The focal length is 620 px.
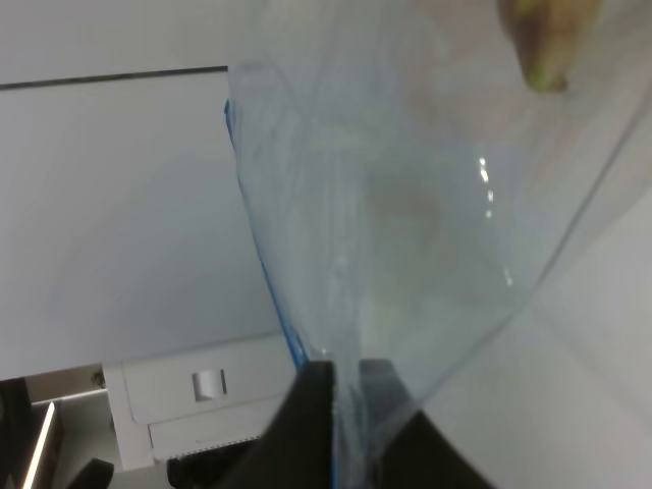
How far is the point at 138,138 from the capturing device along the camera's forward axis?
0.52 m

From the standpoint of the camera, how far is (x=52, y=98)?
1.642 feet

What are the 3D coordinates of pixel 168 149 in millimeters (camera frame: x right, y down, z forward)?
(-135, -81, 527)

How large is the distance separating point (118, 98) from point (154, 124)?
3.4cm

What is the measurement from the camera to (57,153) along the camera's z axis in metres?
0.51

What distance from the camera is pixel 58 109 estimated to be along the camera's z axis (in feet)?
1.65

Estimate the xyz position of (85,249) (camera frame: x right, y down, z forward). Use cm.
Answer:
(-21.3, 0.3, 54.9)

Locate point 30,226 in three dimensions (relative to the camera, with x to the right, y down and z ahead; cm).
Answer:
(-25.3, -1.6, 53.2)

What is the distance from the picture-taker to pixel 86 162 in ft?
1.70

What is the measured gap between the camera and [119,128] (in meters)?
0.51

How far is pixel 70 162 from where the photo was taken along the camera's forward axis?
1.698ft

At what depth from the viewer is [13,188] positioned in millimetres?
519

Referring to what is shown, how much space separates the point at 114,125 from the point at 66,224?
97 millimetres

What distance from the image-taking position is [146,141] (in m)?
0.52
